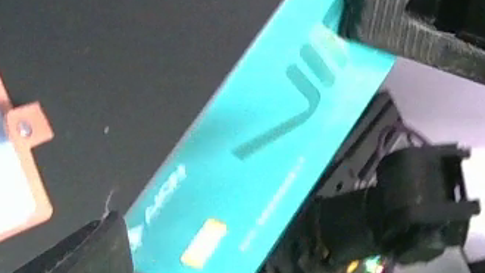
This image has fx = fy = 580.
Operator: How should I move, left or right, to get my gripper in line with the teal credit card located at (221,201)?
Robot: left
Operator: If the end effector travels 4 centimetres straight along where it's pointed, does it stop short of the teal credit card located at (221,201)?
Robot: no
